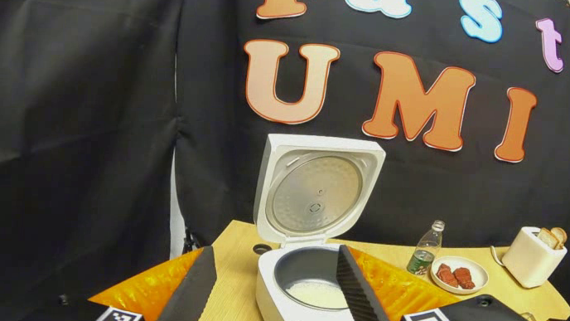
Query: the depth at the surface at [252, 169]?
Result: 988 mm.
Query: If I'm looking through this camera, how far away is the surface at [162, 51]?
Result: 792 mm.
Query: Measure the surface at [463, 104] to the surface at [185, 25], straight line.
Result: 1051 mm.
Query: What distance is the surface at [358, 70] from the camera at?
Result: 776 mm.
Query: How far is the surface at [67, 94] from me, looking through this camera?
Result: 471 mm.
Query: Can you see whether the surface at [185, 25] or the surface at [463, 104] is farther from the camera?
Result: The surface at [185, 25].
